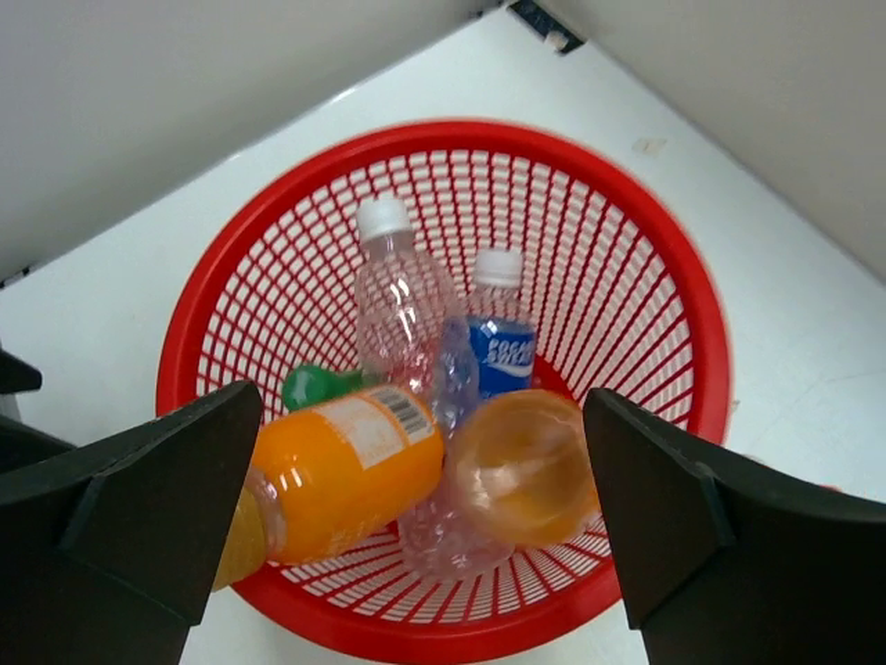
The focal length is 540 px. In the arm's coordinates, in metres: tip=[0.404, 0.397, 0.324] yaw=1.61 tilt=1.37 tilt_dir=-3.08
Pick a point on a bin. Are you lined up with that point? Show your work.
Bin: pixel (665, 250)
Spot straight below the gripper: (483, 542)
Offset right in the image: about 0.103 m
Offset up in the image: about 0.105 m
Image right, in the arm's axes = (cos(yaw), sin(yaw)) = (cos(1.61), sin(1.61)) = (-0.039, 0.999)
Image up, in the arm's axes = (-sin(yaw), cos(yaw)) = (-0.999, -0.039)
Move = offset right * image right + offset up * image up = 0.103 * (-0.039, 0.999) + 0.105 * (-0.999, -0.039) = (-0.109, 0.099) m
Goal = tip + move = (0.404, 0.397) + (-0.109, 0.099) = (0.295, 0.496) m
Distance to move = sqrt((-0.109)^2 + 0.099^2) = 0.147 m
Lined up (within 0.02 m)? 0.147 >= 0.02, so no
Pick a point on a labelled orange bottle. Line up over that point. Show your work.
Labelled orange bottle: pixel (332, 478)
Spot straight below the gripper: (483, 542)
Offset right in the image: about -0.049 m
Offset up in the image: about -0.002 m
Image right, in the arm's axes = (cos(yaw), sin(yaw)) = (cos(1.61), sin(1.61)) = (-0.039, 0.999)
Image up, in the arm's axes = (-sin(yaw), cos(yaw)) = (-0.999, -0.039)
Move = offset right * image right + offset up * image up = -0.049 * (-0.039, 0.999) + (-0.002) * (-0.999, -0.039) = (0.004, -0.049) m
Goal = tip + move = (0.404, 0.397) + (0.004, -0.049) = (0.408, 0.348) m
Distance to move = sqrt(0.004^2 + (-0.049)^2) = 0.049 m
Lined up already (within 0.02 m)? 0.049 >= 0.02, so no
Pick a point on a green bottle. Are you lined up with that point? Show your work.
Green bottle: pixel (316, 385)
Spot straight below the gripper: (483, 542)
Offset right in the image: about -0.083 m
Offset up in the image: about 0.064 m
Image right, in the arm's axes = (cos(yaw), sin(yaw)) = (cos(1.61), sin(1.61)) = (-0.039, 0.999)
Image up, in the arm's axes = (-sin(yaw), cos(yaw)) = (-0.999, -0.039)
Move = offset right * image right + offset up * image up = -0.083 * (-0.039, 0.999) + 0.064 * (-0.999, -0.039) = (-0.061, -0.085) m
Goal = tip + move = (0.404, 0.397) + (-0.061, -0.085) = (0.343, 0.312) m
Distance to move = sqrt((-0.061)^2 + (-0.085)^2) = 0.105 m
Lined up (within 0.02 m)? 0.105 >= 0.02, so no
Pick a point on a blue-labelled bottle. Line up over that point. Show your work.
Blue-labelled bottle: pixel (501, 347)
Spot straight below the gripper: (483, 542)
Offset right in the image: about 0.022 m
Offset up in the image: about 0.095 m
Image right, in the arm's axes = (cos(yaw), sin(yaw)) = (cos(1.61), sin(1.61)) = (-0.039, 0.999)
Image up, in the arm's axes = (-sin(yaw), cos(yaw)) = (-0.999, -0.039)
Move = offset right * image right + offset up * image up = 0.022 * (-0.039, 0.999) + 0.095 * (-0.999, -0.039) = (-0.096, 0.018) m
Goal = tip + move = (0.404, 0.397) + (-0.096, 0.018) = (0.308, 0.415) m
Distance to move = sqrt((-0.096)^2 + 0.018^2) = 0.098 m
Lined up already (within 0.02 m)? 0.098 >= 0.02, so no
